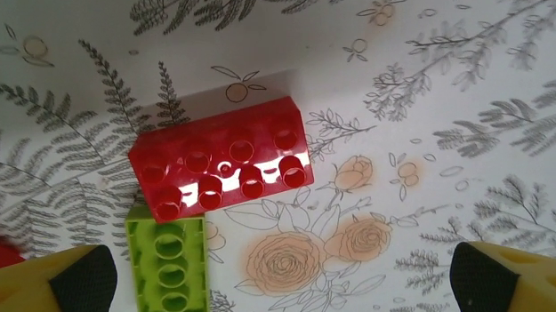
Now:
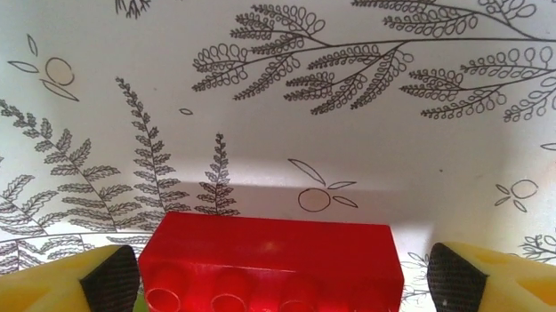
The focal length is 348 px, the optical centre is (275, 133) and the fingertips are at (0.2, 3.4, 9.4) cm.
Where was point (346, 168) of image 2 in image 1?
[250, 62]
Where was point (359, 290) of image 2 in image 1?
[276, 127]
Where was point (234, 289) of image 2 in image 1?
[197, 149]
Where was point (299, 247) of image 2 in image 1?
[234, 119]
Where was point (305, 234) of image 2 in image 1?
[236, 114]
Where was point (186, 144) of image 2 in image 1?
[139, 76]
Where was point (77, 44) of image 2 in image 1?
[44, 22]
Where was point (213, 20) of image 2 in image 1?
out of view
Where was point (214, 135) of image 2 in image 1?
[157, 64]
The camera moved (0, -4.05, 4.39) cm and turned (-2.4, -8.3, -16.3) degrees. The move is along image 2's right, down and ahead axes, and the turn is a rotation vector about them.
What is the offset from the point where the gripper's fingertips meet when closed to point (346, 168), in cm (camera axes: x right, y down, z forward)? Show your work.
Same point in image 1: (250, 62)
Lens distortion: small
Corrected for the turn = (250, 62) rotated by (2.4, 8.3, 16.3) degrees = (323, 49)
Shift in y = 49 - 168 = -119 px
Pixels from centre = 49 - 133 = -84 px
Depth = (focal length * move down - pixels from centre * move ahead) / shift = (348 * (-4.05) - (-84) * 4.39) / (-119) = (-1409.4 - (-368.76)) / (-119) = -1040.64 / (-119) = 8.7 cm
Right of the camera = (x - centre x) * depth / focal length = (346 - 275) * 8.7 / 348 = 1.8 cm
Down from the camera = (y - centre y) * depth / focal length = (168 - 133) * 8.7 / 348 = 0.9 cm
Offset = (right, down, depth) - fingertips = (1.8, 0.9, 8.7) - (0.2, 3.4, 9.4) = (1.6, -2.5, -0.7) cm
Between the fingers? no
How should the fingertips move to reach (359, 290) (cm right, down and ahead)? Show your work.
Same point in image 1: (276, 127)
Lens distortion: small
Corrected for the turn = (276, 127) rotated by (2.4, 8.3, 16.3) degrees = (330, 120)
Shift in y = 120 - 290 = -170 px
Pixels from centre = 120 - 133 = -13 px
Depth = (focal length * move down - pixels from centre * move ahead) / shift = (348 * (-4.05) - (-13) * 4.39) / (-170) = (-1409.4 - (-57.07)) / (-170) = -1352.33 / (-170) = 8.0 cm
Right of the camera = (x - centre x) * depth / focal length = (359 - 275) * 8.0 / 348 = 1.9 cm
Down from the camera = (y - centre y) * depth / focal length = (290 - 133) * 8.0 / 348 = 3.6 cm
Offset = (right, down, depth) - fingertips = (1.9, 3.6, 8.0) - (0.2, 3.4, 9.4) = (1.7, 0.2, -1.4) cm
Between the fingers? yes
